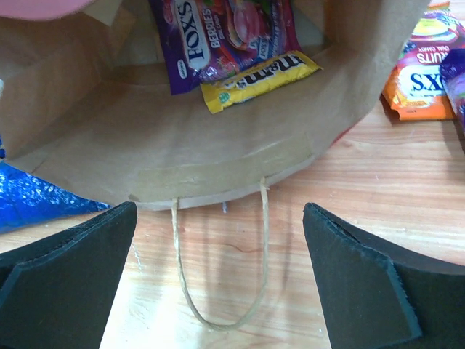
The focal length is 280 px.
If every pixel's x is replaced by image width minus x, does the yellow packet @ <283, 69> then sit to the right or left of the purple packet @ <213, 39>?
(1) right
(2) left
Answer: 2
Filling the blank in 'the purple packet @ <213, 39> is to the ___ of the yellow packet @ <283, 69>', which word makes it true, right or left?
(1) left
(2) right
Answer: 1
